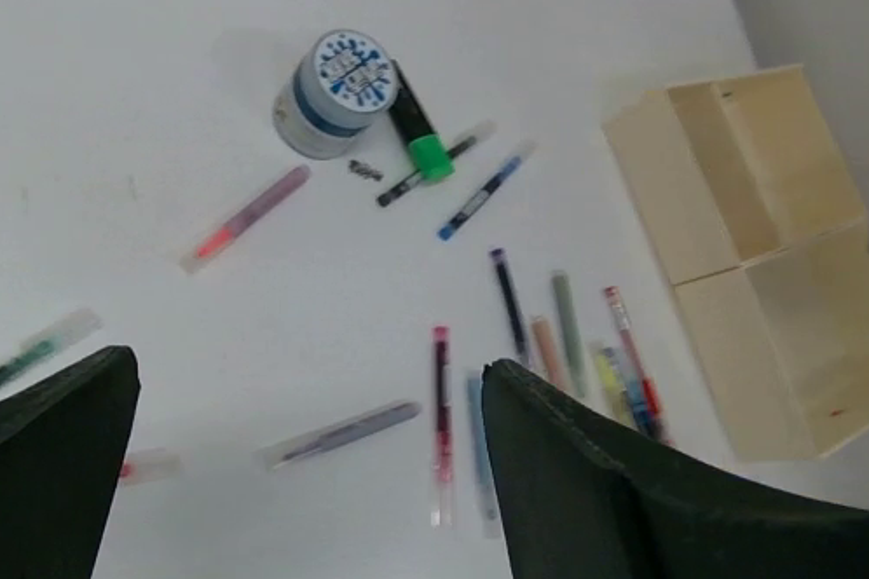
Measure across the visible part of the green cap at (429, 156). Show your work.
Real size ~ 3.3 cm
Edge pixels: (420, 139), (441, 177)
Apparent size = sqrt((441 - 420)**2 + (177 - 139)**2) = 43 px
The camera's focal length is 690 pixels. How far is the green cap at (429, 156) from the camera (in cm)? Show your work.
Distance = focal length * real size / apparent size = 690 * 3.3 / 43 = 53.0 cm
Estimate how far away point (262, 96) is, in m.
0.497
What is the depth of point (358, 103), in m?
0.445
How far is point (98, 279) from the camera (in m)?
0.416
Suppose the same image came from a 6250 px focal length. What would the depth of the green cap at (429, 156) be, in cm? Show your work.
Distance = focal length * real size / apparent size = 6250 * 3.3 / 43 = 479.7 cm
